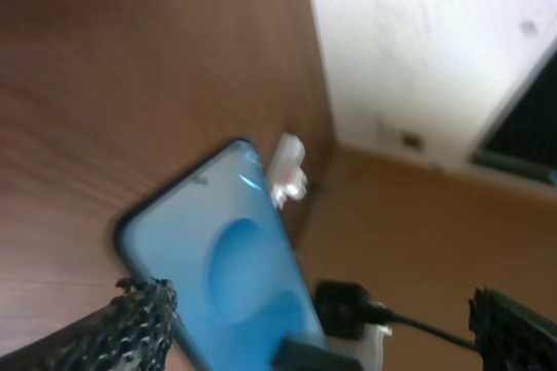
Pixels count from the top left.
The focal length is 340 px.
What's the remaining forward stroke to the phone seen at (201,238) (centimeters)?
About 4.0 cm

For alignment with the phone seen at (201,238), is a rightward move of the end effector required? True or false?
False

